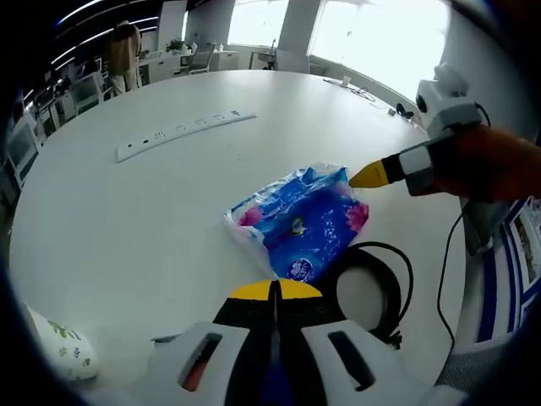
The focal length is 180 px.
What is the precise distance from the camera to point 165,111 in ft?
1.077

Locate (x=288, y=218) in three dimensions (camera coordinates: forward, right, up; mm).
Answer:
(149, 11, -14)

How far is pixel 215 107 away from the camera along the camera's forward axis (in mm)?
360

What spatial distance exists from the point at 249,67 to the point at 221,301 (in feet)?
10.668

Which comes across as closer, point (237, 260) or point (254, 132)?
point (237, 260)

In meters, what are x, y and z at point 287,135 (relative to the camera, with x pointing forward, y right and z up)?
(0.319, 0.023, 0.124)

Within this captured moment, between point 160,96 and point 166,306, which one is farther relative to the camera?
point 160,96

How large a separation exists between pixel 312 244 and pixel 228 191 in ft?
0.372

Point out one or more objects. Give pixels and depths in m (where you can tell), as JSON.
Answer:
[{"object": "white round table", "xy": [127, 220], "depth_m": 0.149}, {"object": "coiled black cable", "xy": [375, 288]}, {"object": "paper cup", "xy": [58, 347]}, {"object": "white power strip", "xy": [182, 134], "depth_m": 0.268}, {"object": "blue tissue pack", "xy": [300, 225], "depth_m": 0.156}]

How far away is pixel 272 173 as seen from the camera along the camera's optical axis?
0.785 ft

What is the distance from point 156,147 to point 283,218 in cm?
24.4

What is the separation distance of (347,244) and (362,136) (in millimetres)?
362

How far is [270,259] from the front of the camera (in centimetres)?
13.7

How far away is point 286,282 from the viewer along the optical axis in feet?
0.304

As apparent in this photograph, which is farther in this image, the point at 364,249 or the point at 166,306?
the point at 364,249

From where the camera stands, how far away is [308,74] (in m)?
1.276

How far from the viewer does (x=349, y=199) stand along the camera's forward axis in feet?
0.623

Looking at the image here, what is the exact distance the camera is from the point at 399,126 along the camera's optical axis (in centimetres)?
70.0
